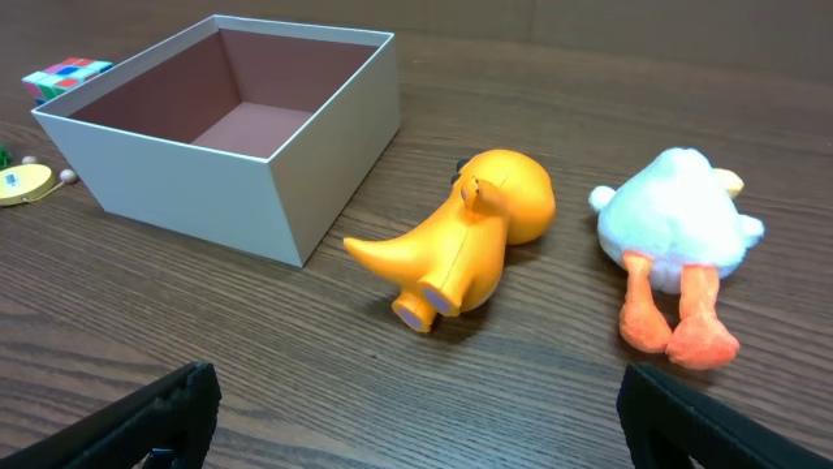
[request] For reaching the matt white cardboard container @ <221, 138>, does the orange dinosaur toy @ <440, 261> go up or down in the picture?
[reply] up
[request] To get the white plush duck to the matt white cardboard container @ <221, 138>, which way does it have to go in the frame: down or up?
[reply] up
[request] Taking the matt white cardboard container @ <221, 138> as the reference point, is the orange dinosaur toy to the right or to the left in the picture?
[reply] right
[request] which way does the orange dinosaur toy need to move to get to the white plush duck? left or right?
[reply] right
[request] The white plush duck is the target. Does the matt white cardboard container @ <221, 138> need to go farther from the camera or closer to it to reach it? Answer with one word.
[reply] closer
[request] Along the camera's depth axis, is the matt white cardboard container @ <221, 138> farther or closer than the orange dinosaur toy?
[reply] farther
